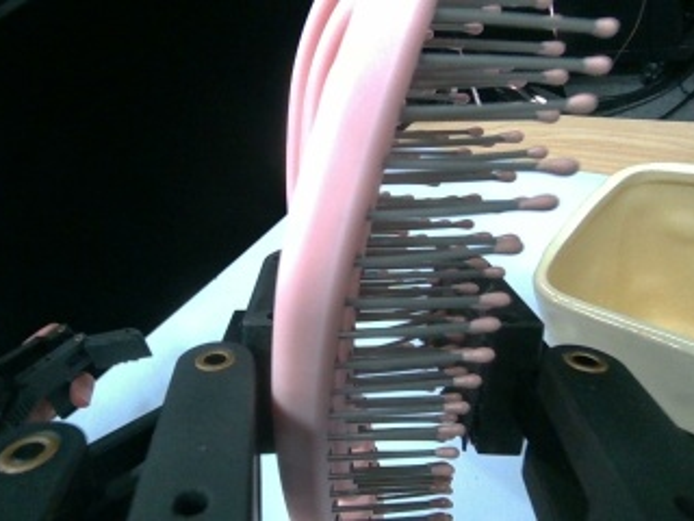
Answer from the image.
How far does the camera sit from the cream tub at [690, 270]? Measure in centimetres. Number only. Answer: 21.3
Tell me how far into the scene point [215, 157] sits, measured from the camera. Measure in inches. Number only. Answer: 44.2
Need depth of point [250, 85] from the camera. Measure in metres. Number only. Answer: 1.114
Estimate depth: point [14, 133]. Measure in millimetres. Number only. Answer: 865
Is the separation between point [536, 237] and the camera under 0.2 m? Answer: No.
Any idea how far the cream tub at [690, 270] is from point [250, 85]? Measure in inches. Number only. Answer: 41.9
